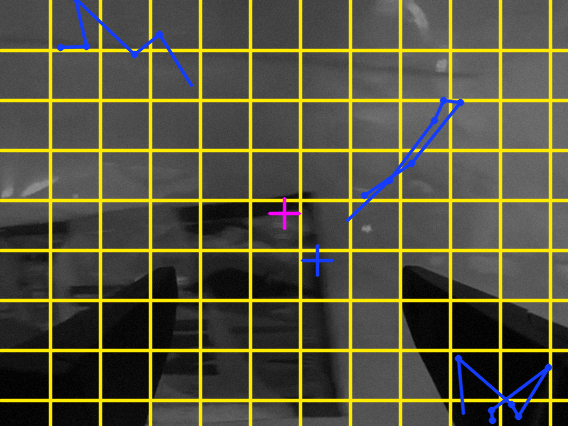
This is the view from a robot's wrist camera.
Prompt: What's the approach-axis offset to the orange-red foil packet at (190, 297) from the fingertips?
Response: The orange-red foil packet at (190, 297): 22 mm.

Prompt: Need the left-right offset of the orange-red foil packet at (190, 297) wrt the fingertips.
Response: Maybe 33 mm left.

